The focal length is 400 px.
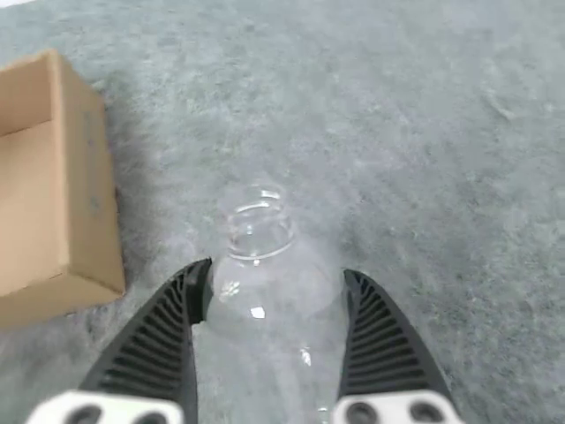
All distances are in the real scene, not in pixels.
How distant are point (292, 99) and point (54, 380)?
0.789 ft

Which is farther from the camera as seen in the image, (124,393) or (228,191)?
(228,191)

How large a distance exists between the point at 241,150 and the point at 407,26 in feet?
0.54

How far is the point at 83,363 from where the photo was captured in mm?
234

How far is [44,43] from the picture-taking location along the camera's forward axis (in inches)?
14.66

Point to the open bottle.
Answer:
(258,266)

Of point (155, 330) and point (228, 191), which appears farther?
point (228, 191)

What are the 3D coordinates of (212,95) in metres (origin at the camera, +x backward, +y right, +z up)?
(-0.315, -0.062, 0.093)

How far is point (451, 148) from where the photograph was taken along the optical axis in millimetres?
264

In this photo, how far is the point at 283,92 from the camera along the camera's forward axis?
1.004 ft

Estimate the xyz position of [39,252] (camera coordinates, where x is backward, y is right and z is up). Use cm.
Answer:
(-27.2, -17.2, -2.7)

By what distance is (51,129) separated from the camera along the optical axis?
316 millimetres

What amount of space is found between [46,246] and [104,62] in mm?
172

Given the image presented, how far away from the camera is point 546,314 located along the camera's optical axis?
0.21m

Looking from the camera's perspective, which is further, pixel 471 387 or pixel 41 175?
pixel 41 175

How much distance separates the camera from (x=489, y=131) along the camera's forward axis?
0.27 meters

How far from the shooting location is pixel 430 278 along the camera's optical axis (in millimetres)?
229

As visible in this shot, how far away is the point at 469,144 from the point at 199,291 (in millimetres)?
212
